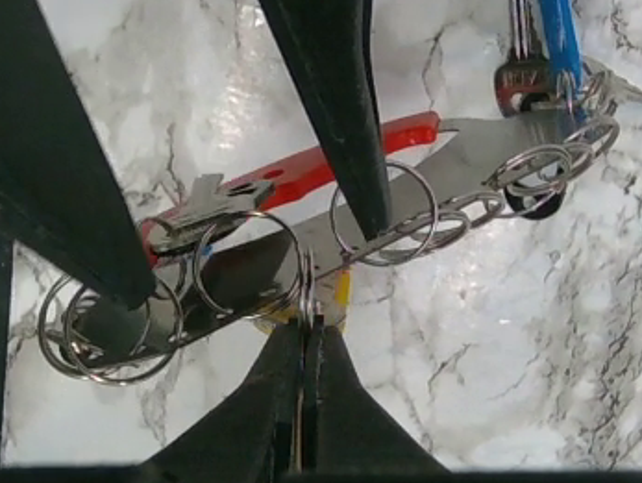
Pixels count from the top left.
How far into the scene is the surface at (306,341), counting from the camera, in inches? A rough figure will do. 5
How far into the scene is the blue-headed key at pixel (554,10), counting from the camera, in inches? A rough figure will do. 9
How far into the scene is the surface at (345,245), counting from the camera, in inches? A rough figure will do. 6
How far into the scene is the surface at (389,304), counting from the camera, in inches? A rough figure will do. 11
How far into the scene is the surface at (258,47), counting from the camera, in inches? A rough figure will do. 10
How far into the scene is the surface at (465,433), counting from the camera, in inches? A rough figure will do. 12
